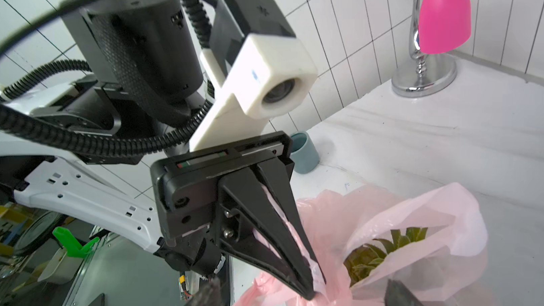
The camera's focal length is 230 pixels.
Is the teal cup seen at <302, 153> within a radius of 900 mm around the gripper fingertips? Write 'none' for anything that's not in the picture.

Yes.

